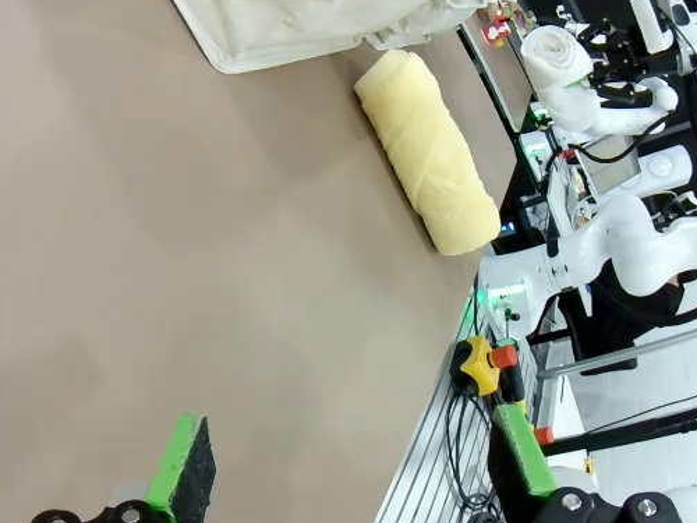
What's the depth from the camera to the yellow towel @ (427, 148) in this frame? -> Around 49.5 centimetres.
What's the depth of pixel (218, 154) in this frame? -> Around 31.8 centimetres.
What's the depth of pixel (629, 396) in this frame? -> Around 257.6 centimetres.
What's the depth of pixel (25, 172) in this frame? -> Around 20.3 centimetres.
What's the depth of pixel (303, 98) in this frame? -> Around 42.4 centimetres.
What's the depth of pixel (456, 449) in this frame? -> Around 75.7 centimetres.
